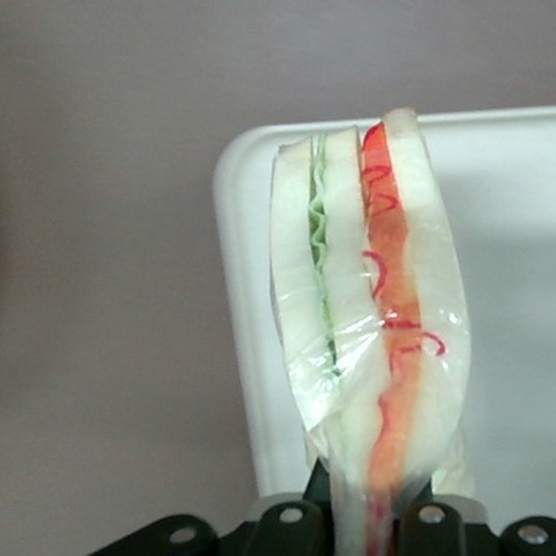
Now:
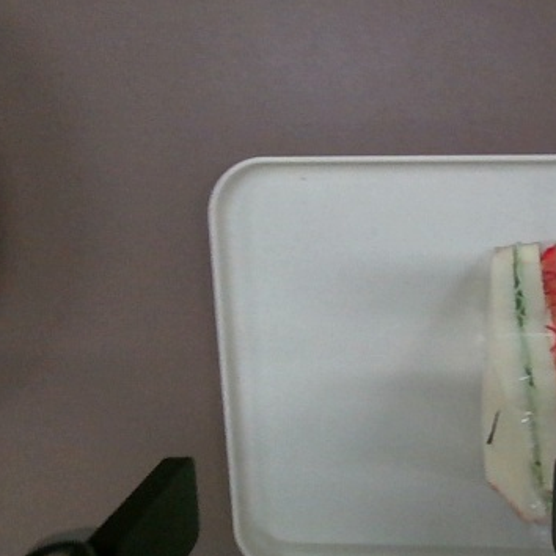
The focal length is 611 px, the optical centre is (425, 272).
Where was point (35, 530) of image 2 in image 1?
[57, 533]
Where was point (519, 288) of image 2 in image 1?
moved
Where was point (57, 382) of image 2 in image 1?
[70, 380]
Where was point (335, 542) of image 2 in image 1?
hidden
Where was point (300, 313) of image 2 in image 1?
hidden
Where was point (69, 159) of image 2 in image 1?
[69, 144]
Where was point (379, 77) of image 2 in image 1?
[392, 39]
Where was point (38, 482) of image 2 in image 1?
[57, 484]
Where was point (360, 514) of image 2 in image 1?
hidden
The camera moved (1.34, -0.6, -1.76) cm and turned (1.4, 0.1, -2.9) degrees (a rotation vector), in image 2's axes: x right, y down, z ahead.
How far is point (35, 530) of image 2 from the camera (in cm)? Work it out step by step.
In image 1: (57, 533)
Lens distortion: small
Corrected for the turn = (57, 533) rotated by (-1.4, -0.1, 2.9) degrees = (38, 532)
Shift in x = 38 - 35 = 3 px, too small to triangulate
Depth ~ 39.8 cm
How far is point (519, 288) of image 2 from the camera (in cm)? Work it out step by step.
In image 1: it moved, so can't triangulate
Depth ~ 31.8 cm
